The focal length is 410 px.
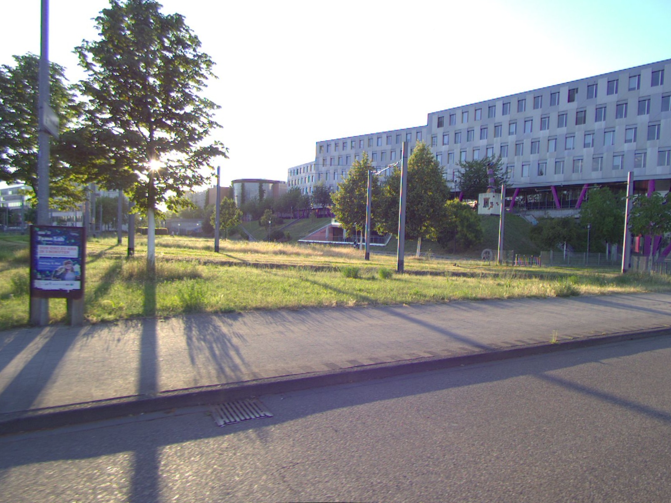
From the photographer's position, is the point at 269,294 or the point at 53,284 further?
the point at 269,294

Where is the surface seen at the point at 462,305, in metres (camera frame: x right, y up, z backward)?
(2.99, -1.22, -9.79)

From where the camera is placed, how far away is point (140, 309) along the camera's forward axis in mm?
7145

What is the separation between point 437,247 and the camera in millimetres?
54143

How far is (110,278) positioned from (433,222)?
98.3ft

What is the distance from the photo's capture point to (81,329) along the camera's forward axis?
19.4ft

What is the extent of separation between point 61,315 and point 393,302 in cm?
649

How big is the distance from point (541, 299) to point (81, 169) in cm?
1458

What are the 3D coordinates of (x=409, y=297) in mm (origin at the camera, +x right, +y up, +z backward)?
(1824, -1105, -10209)

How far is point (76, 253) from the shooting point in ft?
19.8

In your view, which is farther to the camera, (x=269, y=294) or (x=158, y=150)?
(x=158, y=150)

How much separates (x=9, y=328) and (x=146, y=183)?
25.3 ft

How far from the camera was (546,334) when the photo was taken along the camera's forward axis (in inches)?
274

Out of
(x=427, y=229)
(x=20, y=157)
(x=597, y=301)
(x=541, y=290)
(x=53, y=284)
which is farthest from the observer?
(x=427, y=229)

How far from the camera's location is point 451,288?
1253 cm

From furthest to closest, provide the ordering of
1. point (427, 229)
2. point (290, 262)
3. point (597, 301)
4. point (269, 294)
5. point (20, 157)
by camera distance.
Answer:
point (427, 229) → point (290, 262) → point (20, 157) → point (597, 301) → point (269, 294)

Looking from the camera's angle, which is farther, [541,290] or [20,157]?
[20,157]

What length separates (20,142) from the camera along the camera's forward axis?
53.3 ft

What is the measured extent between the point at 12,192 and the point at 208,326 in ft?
57.7

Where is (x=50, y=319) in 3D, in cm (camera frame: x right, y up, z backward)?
(-436, -99, -622)

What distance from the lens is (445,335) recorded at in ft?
22.4

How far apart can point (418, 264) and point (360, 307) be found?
58.6ft

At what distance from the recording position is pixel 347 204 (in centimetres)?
4163
